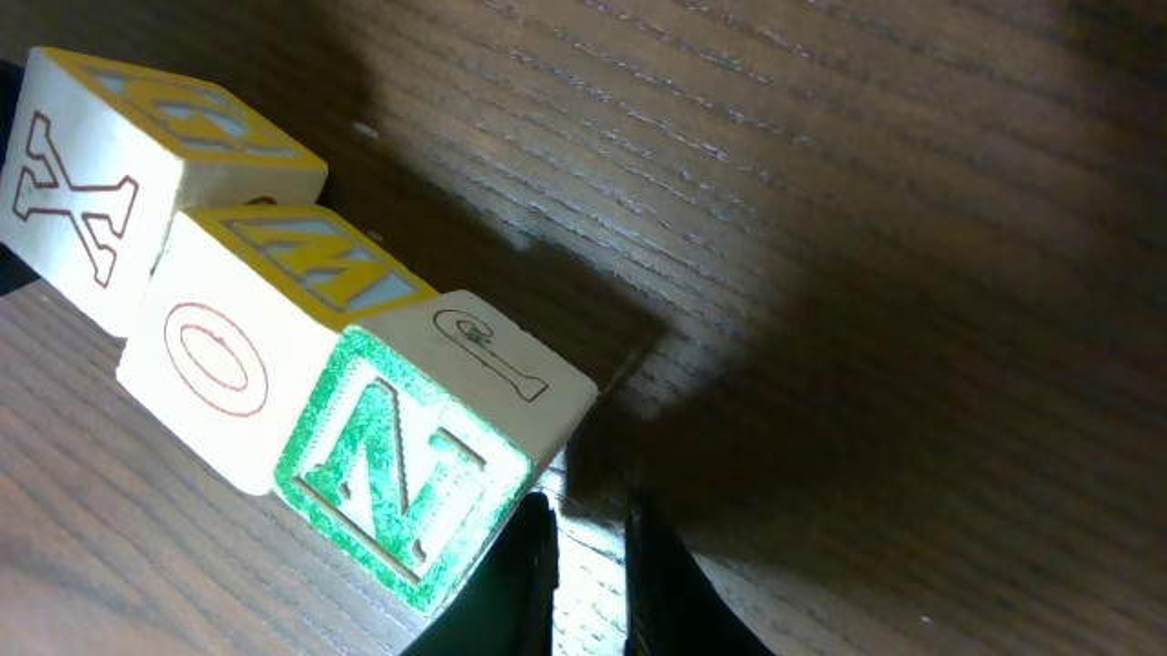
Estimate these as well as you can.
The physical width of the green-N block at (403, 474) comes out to 0.029 metres.
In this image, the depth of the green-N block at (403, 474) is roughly 0.073 metres.
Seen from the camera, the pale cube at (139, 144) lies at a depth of 0.078 metres.
